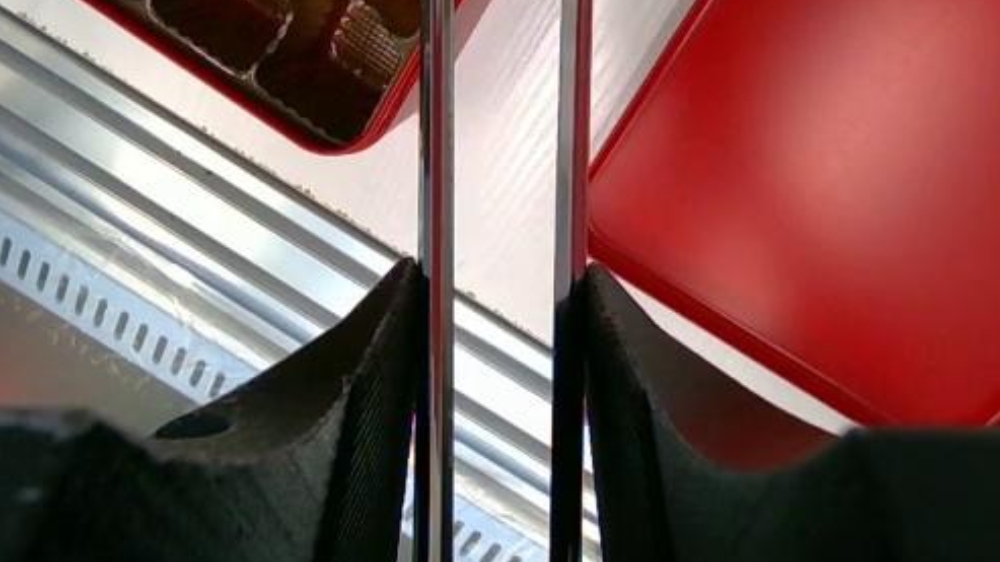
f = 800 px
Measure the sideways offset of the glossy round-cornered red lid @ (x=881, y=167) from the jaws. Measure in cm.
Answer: 12.9 right
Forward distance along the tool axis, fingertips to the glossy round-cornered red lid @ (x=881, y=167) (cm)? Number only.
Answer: 9.9
